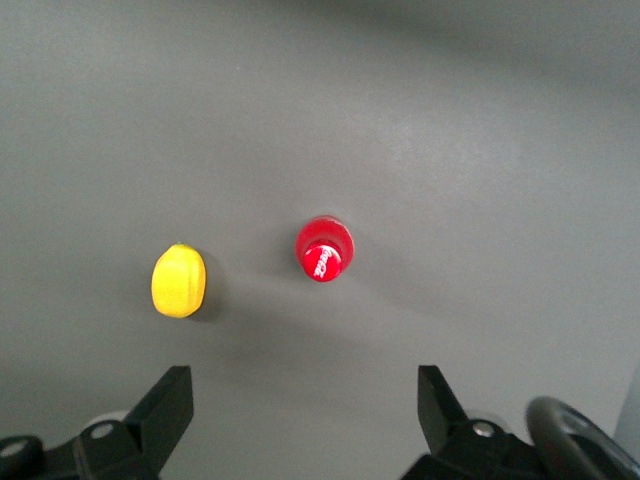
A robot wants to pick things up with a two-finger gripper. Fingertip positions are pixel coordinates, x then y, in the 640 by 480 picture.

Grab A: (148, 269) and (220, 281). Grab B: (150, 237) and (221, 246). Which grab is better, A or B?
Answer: A

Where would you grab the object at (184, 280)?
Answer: [[155, 251], [210, 311]]

